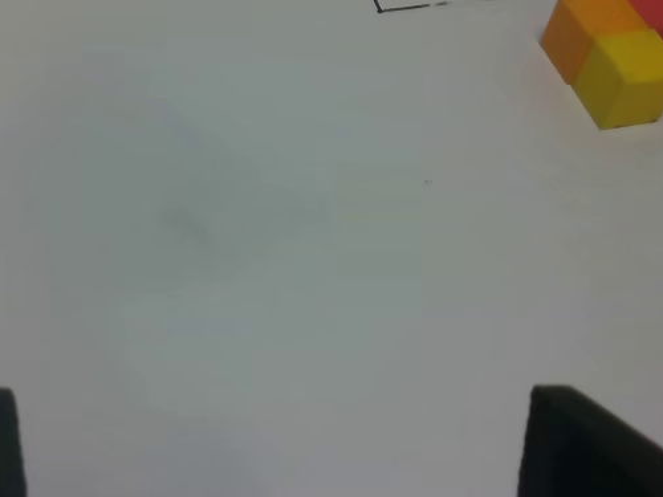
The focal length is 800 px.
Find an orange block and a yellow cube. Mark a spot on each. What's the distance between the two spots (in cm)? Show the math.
Orange block: pixel (586, 16), depth: about 47.0 cm
Yellow cube: pixel (625, 85), depth: about 44.3 cm
Gap in the image plane: about 4.5 cm
Depth gap = 47.0 - 44.3 = 2.7 cm
Straight-line distance = sqrt(gap in the image plane^2 + depth gap^2) = sqrt(4.5^2 + 2.7^2) = 5.2 cm
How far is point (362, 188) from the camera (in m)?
0.443
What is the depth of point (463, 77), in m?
0.493
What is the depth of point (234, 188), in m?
0.443
